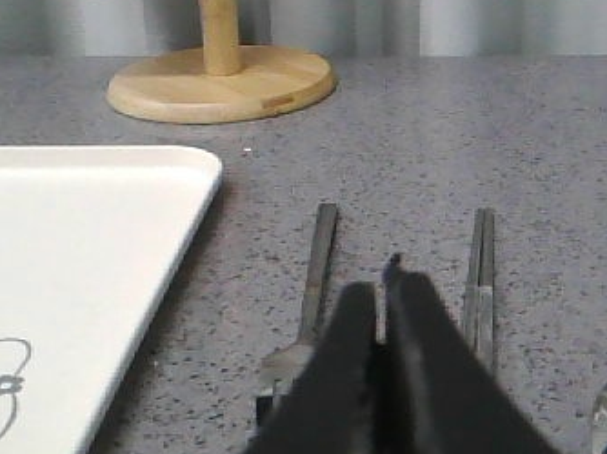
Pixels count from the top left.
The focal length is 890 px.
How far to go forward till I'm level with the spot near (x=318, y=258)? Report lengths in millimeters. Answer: Around 228mm
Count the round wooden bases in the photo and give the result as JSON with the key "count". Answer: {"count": 1}
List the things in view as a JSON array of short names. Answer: ["white tray", "round wooden base with post", "slim dark-handled utensil", "pair of thin sticks", "speckled grey countertop", "dark gripper"]
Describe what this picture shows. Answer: A dark gripper reaches over a speckled grey countertop holding a white tray, a round wooden base with an upright post, a pair of thin sticks like chopsticks and a slim dark-handled utensil.
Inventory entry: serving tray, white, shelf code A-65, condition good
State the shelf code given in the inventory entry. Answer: The shelf code is A-65.
